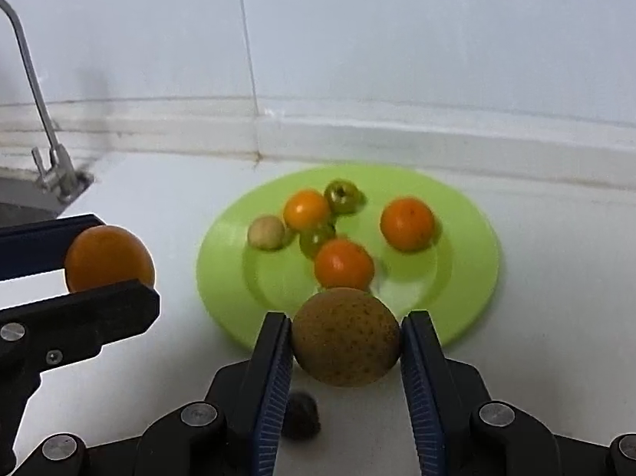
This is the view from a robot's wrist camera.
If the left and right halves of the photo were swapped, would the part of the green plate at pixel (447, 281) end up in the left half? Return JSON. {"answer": "yes"}
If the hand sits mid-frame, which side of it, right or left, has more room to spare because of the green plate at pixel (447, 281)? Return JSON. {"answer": "left"}
